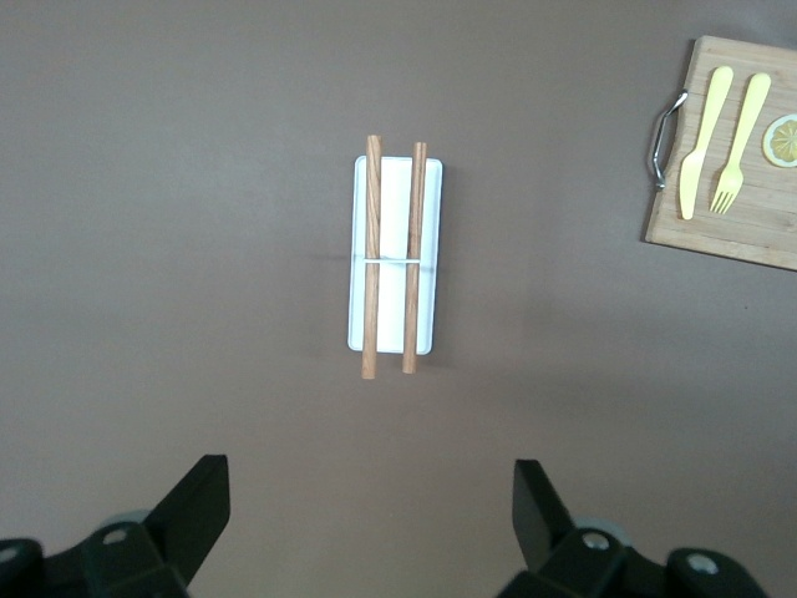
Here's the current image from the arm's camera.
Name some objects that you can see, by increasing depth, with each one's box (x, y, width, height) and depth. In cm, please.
wooden stick: [361, 135, 21, 244]; 46.7 cm
wooden stick: [402, 142, 25, 232]; 48.9 cm
yellow knife: [679, 66, 54, 153]; 55.4 cm
yellow fork: [710, 72, 61, 142]; 56.3 cm
wooden tray: [645, 36, 152, 234]; 57.4 cm
white rectangular tray: [347, 156, 95, 199]; 58.1 cm

